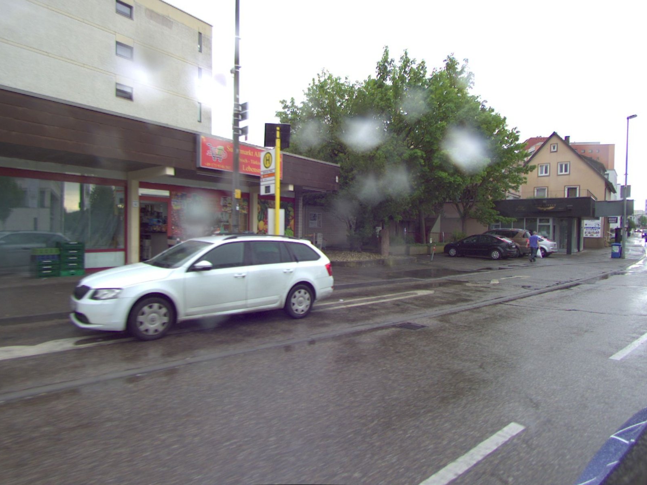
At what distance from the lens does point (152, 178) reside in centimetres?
1278

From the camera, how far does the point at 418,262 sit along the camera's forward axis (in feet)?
61.9

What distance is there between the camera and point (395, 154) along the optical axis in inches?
820

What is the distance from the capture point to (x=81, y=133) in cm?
894

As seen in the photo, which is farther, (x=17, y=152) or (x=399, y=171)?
(x=399, y=171)

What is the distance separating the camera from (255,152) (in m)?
13.1

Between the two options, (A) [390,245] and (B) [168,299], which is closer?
(B) [168,299]

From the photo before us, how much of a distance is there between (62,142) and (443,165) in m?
17.9

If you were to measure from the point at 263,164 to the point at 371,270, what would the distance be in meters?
5.85

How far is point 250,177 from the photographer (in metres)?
13.4

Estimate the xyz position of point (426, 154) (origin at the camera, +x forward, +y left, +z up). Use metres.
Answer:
(25.01, -6.28, 5.20)

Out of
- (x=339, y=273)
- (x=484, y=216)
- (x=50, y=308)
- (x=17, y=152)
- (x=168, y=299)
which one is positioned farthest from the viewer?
(x=484, y=216)

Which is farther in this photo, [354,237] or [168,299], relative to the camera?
[354,237]

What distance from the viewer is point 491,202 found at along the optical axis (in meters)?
34.1

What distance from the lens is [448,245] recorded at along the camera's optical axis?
1040 inches

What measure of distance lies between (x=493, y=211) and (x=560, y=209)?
5861 mm

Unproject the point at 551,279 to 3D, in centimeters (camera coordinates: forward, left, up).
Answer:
(1526, -835, -129)

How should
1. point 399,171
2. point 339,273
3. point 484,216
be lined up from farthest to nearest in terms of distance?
point 484,216
point 399,171
point 339,273

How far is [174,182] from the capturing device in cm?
1345

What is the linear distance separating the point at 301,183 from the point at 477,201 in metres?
20.9

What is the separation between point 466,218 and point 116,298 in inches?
1212

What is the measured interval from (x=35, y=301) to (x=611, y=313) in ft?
37.4

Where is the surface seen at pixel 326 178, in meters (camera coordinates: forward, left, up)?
(16.55, -0.12, 2.55)
